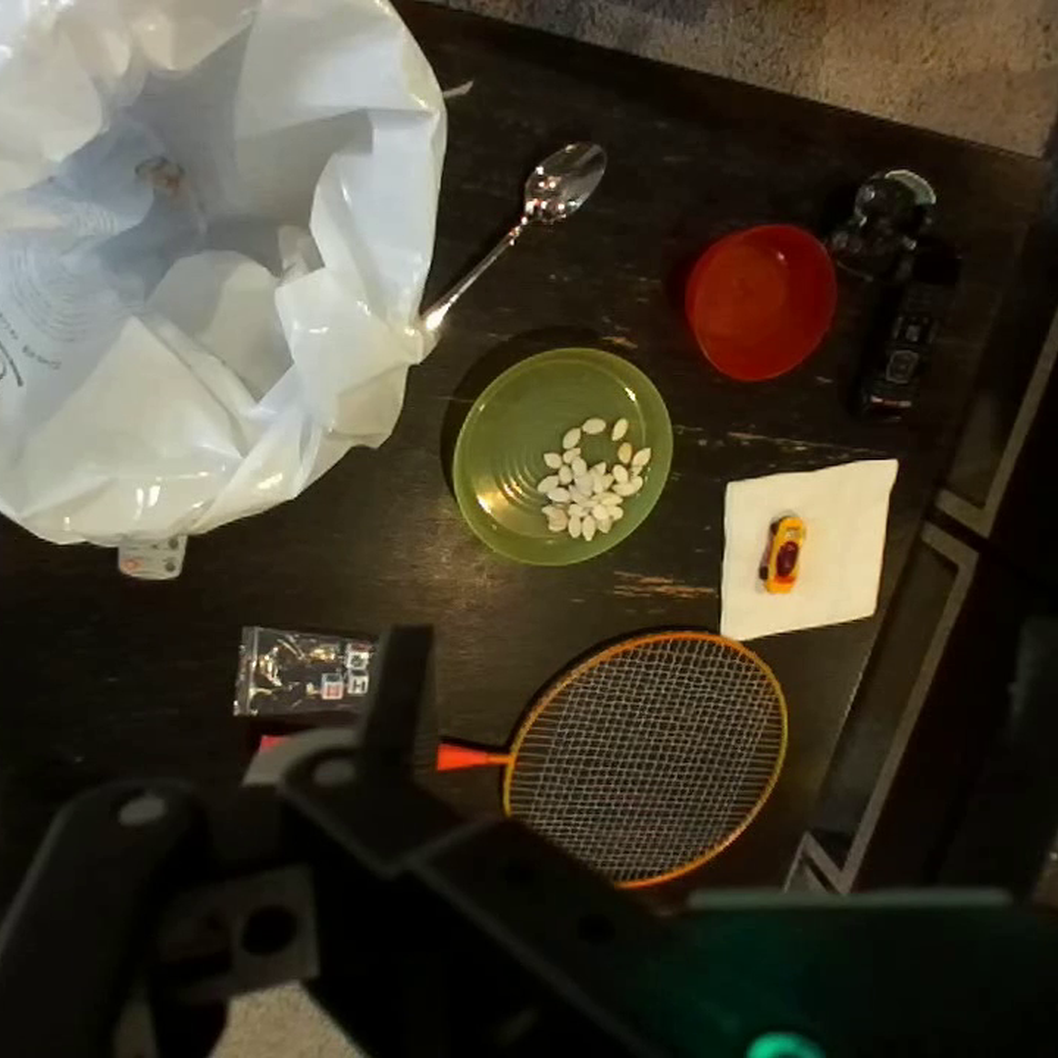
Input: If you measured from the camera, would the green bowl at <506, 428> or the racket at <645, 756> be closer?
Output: The green bowl
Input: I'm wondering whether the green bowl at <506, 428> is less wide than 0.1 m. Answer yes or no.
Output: No
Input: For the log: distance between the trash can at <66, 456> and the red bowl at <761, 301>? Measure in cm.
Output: 57.4 cm
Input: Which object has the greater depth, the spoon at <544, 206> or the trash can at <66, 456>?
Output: The spoon
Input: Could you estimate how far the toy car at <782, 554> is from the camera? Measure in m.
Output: 0.984 m
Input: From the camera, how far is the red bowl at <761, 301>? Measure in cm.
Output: 86.5 cm
